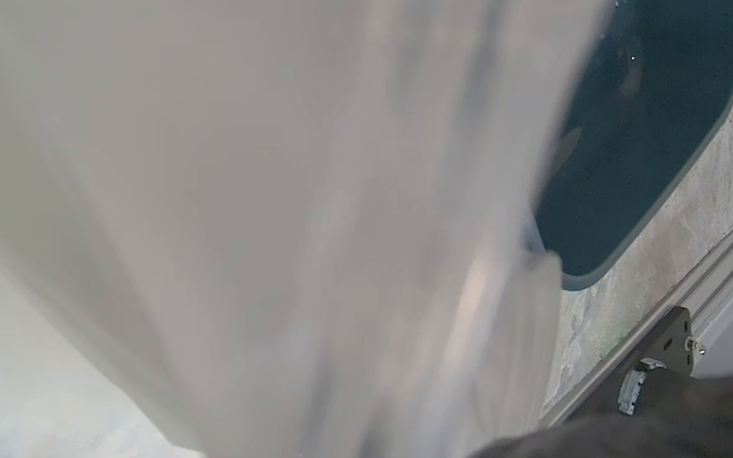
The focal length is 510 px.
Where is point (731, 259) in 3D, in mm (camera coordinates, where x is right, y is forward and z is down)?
(375, 579, 28)

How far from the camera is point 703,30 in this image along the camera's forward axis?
0.363m

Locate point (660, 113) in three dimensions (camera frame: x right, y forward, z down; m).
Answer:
(0.195, 0.365, -0.074)

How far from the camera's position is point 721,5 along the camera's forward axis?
1.151 ft

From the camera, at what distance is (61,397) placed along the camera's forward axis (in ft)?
0.611

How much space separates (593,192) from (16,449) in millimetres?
323

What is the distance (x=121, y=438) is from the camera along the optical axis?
0.669 feet

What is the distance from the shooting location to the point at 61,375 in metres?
0.185

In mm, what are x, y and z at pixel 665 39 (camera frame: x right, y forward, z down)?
(208, 381, -126)

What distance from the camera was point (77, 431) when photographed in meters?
0.192

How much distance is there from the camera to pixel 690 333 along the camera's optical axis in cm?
52.6

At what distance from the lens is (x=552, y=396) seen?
16.01 inches

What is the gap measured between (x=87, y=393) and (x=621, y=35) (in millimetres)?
405

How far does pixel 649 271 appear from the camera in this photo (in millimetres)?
485
